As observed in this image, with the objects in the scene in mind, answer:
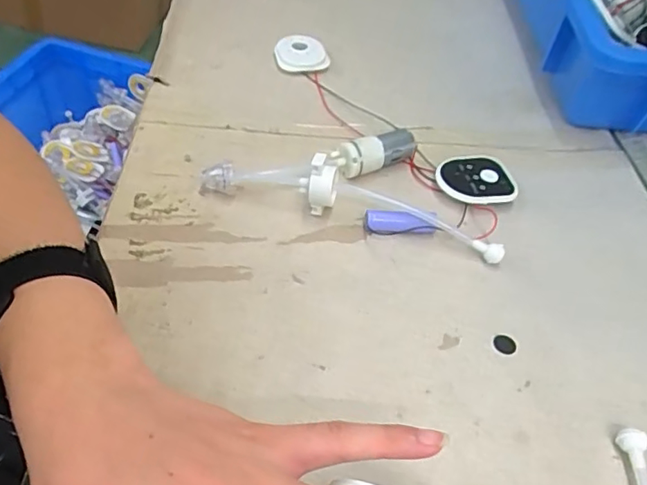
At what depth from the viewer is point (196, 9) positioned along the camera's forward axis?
623 millimetres

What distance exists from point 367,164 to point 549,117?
0.672 feet

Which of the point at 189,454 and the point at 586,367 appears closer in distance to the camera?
the point at 189,454

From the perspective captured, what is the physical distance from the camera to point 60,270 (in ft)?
0.787

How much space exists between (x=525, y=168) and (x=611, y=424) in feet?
0.732

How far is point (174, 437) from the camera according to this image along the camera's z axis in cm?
18.6

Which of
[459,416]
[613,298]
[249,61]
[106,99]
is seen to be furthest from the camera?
[106,99]

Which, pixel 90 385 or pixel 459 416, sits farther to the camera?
pixel 459 416

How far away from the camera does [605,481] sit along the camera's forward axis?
0.918 ft

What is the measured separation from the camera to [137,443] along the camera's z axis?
181mm

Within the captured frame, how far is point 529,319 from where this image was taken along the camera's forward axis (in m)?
0.345

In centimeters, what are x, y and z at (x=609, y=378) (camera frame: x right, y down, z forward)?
(17.0, 8.1, 32.6)

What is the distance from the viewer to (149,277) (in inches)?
13.17

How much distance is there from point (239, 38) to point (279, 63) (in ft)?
0.199

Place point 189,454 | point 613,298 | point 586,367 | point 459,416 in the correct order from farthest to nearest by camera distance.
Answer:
point 613,298, point 586,367, point 459,416, point 189,454

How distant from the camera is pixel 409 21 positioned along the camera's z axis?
74.0 centimetres

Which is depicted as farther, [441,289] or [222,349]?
[441,289]

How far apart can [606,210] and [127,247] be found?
0.360 m

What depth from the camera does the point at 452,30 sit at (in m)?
0.724

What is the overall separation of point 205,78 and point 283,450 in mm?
388

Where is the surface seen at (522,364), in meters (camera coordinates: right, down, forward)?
(0.117, 0.073, 0.323)

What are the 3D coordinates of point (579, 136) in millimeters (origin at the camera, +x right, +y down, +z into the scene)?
(223, -91, 500)

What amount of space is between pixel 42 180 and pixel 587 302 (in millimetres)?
347
